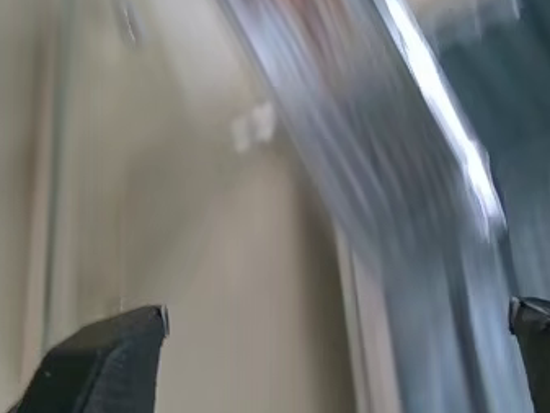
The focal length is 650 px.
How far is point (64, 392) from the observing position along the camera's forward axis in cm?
7.0

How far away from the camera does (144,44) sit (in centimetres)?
31.5

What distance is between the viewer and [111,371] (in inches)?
2.99

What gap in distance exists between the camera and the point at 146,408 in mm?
89
